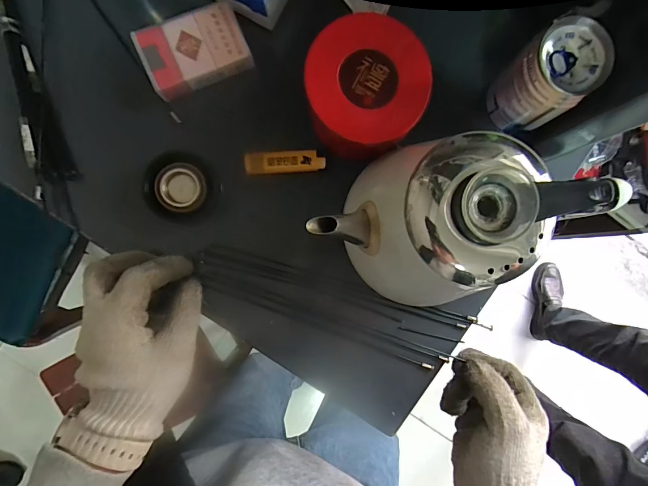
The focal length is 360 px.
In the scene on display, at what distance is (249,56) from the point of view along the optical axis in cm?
34.5

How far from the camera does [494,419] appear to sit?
0.295m

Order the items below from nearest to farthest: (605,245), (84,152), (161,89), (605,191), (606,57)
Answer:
(605,191)
(606,57)
(161,89)
(84,152)
(605,245)

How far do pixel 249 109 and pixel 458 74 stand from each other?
241mm

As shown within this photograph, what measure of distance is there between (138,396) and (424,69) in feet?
1.146

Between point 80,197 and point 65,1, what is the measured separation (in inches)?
7.25

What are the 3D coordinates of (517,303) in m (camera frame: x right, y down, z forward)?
(0.732, 0.232, 1.326)

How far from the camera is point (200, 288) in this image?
34.6 cm

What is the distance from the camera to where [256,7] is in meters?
0.329

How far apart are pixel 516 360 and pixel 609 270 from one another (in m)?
0.533

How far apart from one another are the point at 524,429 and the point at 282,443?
0.276m

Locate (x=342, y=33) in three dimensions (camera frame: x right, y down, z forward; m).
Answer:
(0.016, -0.165, 0.300)

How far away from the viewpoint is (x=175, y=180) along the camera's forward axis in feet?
1.123

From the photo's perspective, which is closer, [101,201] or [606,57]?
[606,57]

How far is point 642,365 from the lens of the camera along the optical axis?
0.823 meters

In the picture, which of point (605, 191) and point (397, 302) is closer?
point (605, 191)

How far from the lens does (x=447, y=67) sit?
0.419 meters

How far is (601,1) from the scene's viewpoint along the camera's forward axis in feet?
1.205

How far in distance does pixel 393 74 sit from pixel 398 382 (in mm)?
285

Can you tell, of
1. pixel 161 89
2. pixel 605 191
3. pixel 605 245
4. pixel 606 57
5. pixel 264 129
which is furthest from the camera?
pixel 605 245

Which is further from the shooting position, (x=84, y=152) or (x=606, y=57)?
(x=84, y=152)

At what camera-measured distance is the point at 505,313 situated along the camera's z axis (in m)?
1.356

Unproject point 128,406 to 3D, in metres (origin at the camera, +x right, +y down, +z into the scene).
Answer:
(-0.156, 0.132, 0.294)
